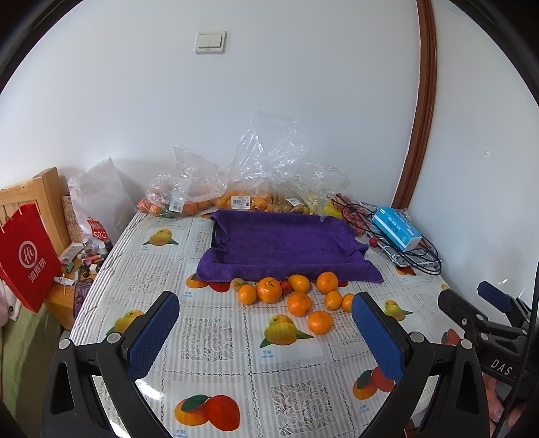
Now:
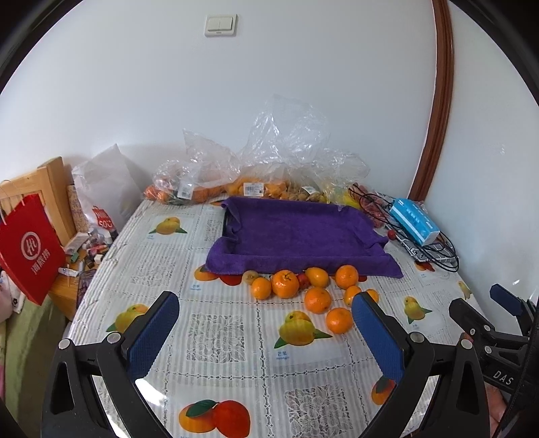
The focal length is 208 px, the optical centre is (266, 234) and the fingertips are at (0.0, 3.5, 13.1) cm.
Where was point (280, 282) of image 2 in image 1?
[264, 288]
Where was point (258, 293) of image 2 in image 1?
[245, 299]
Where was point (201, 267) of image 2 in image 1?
[193, 276]
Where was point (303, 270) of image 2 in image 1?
[286, 277]
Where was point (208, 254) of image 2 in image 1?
[199, 264]
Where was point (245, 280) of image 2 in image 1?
[232, 287]
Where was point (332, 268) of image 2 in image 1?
[313, 274]
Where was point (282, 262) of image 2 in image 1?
[267, 270]
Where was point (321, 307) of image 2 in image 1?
[302, 310]
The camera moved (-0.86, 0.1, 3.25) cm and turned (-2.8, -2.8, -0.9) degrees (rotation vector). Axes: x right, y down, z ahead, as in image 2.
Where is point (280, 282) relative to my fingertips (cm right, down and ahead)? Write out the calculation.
Same point in image 1: (264, 288)
Lens distortion: small
With the camera's turn undone = (264, 288) rotated by (2.8, 2.8, 0.9) degrees = (273, 277)
Shift in x = 273 - 280 = -7 px, too small to triangulate
Estimated depth ~ 30.3 cm
Right of the camera ~ 2.1 cm
Down from the camera ~ 7.2 cm
From the fingertips = (right, down, depth) - fingertips = (2.1, 7.2, 30.3) - (0.0, 3.5, 13.1) = (2.1, 3.7, 17.2) cm
Would the fingertips close on that exact spot? no
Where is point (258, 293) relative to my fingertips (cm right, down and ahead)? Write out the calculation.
Same point in image 1: (245, 299)
Lens distortion: small
With the camera's turn undone = (245, 299) rotated by (2.8, 2.8, 0.9) degrees = (255, 288)
Shift in y = 288 - 293 = -5 px, too small to triangulate
Estimated depth ~ 30.0 cm
Right of the camera ~ -1.1 cm
Down from the camera ~ 8.9 cm
From the fingertips = (right, down, depth) - fingertips = (-1.1, 8.9, 30.0) - (0.0, 3.5, 13.1) = (-1.1, 5.4, 16.9) cm
Would the fingertips close on that exact spot? no
